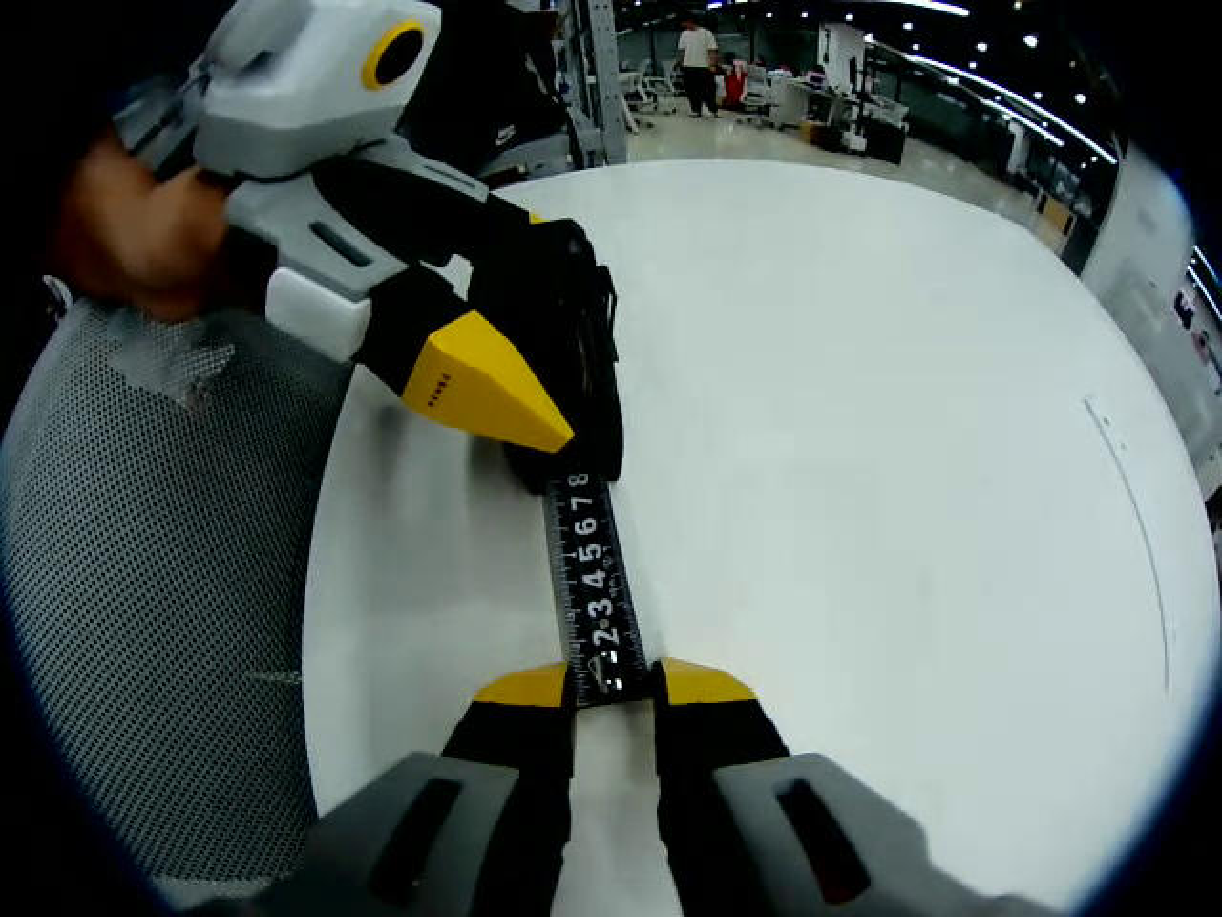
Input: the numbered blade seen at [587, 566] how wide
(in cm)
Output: The span of the numbered blade seen at [587, 566] from edge to edge is 2.4cm.
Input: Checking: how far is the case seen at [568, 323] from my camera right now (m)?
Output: The case seen at [568, 323] is at a depth of 0.116m.
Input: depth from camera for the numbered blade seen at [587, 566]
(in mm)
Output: The distance from the camera to the numbered blade seen at [587, 566] is 134mm.
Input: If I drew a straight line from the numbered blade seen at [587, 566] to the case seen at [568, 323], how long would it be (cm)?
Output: The Euclidean distance from the numbered blade seen at [587, 566] to the case seen at [568, 323] measures 7.9cm.
